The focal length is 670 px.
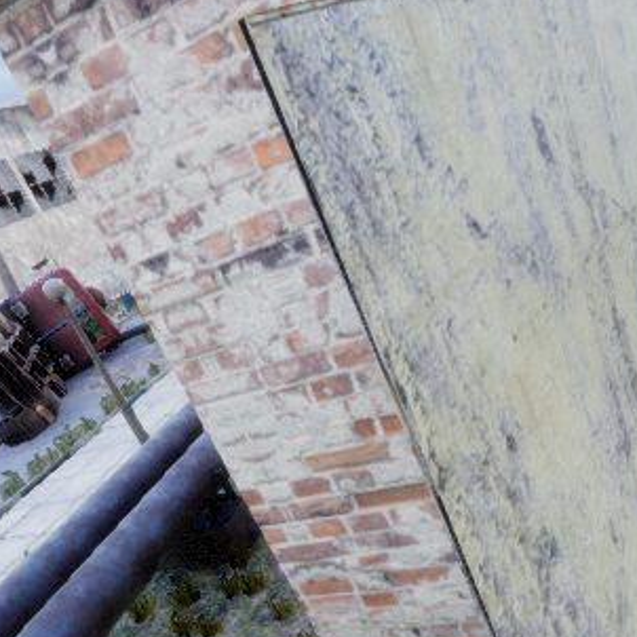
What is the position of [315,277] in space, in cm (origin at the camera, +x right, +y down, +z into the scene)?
(-1, -21, 402)

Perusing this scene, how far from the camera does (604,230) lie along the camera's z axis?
1.64m

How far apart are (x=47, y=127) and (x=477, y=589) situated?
12.9 ft

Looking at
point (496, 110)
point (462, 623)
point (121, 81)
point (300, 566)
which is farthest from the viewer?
point (300, 566)

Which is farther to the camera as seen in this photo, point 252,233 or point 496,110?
point 252,233

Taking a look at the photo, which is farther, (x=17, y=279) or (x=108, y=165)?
(x=17, y=279)

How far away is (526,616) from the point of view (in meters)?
1.23

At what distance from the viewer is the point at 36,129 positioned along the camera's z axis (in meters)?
34.5

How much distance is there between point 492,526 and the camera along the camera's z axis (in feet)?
3.88

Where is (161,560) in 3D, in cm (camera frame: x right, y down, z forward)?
(-153, 239, 639)

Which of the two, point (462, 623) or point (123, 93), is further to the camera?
point (462, 623)

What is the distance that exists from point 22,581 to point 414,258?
6557 mm

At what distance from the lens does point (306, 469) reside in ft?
15.0

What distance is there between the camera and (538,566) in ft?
4.21

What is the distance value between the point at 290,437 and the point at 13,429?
14523mm

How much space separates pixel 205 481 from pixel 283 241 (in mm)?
4082

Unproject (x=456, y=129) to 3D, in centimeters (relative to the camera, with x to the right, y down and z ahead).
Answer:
(24, -32, 123)

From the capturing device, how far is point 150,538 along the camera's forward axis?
634 centimetres

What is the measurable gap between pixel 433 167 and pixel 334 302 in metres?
2.87

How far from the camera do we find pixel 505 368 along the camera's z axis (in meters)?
1.27

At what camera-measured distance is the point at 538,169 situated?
143 cm

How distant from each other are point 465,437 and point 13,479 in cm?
1381

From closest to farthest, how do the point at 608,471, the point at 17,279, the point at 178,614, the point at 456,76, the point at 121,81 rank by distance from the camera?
the point at 456,76, the point at 608,471, the point at 121,81, the point at 178,614, the point at 17,279
